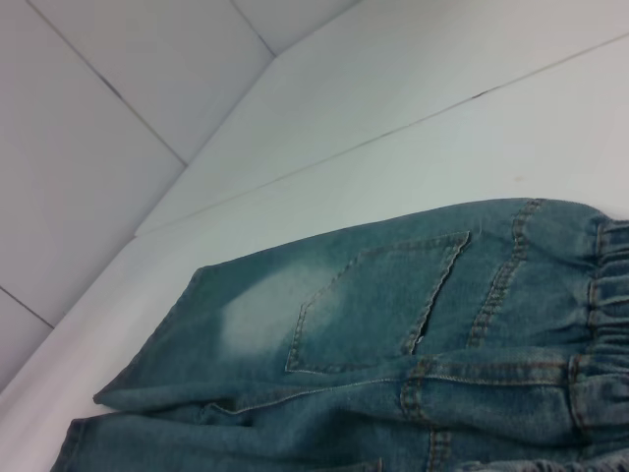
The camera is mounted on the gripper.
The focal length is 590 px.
depth of point (238, 216)
No need to be exact. -> around 76 cm
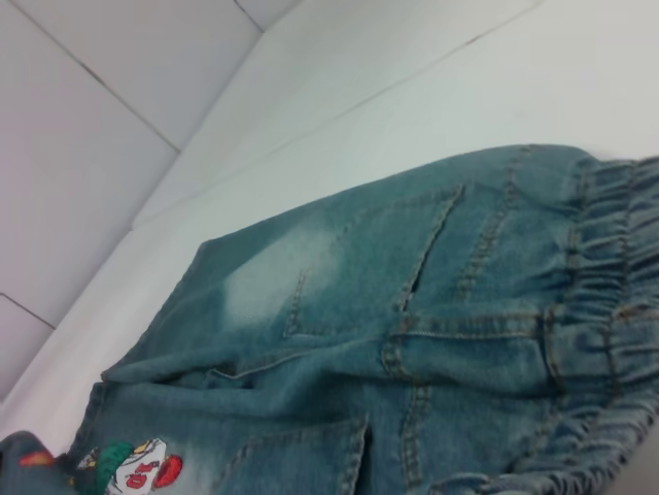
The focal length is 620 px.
depth of point (269, 446)
No need to be exact. -> around 37 cm
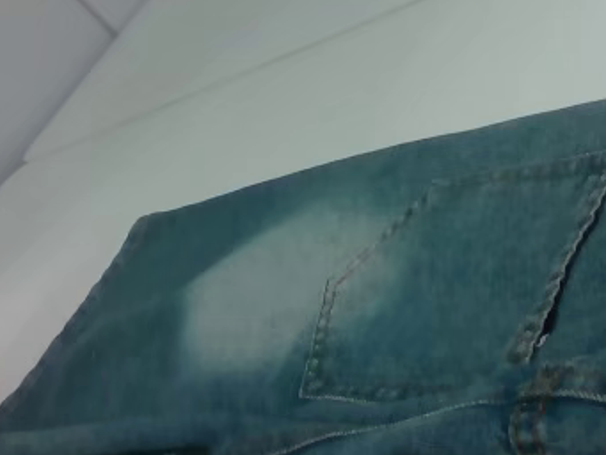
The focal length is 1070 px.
depth of point (494, 187)
No need to be exact. -> around 45 cm
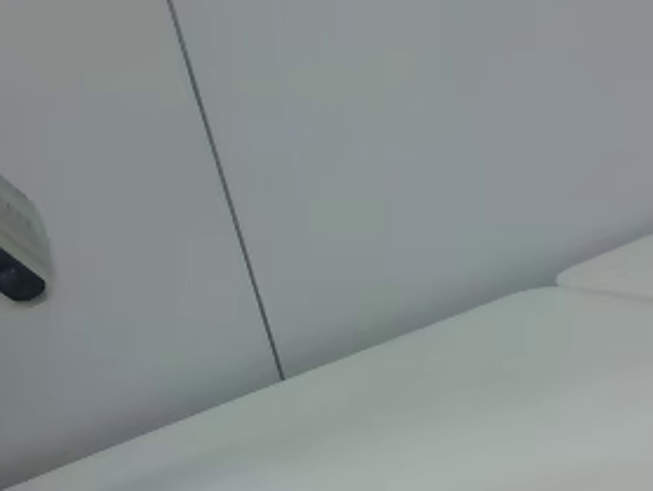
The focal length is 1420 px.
depth of point (45, 362)
No need to be exact. -> around 90 cm
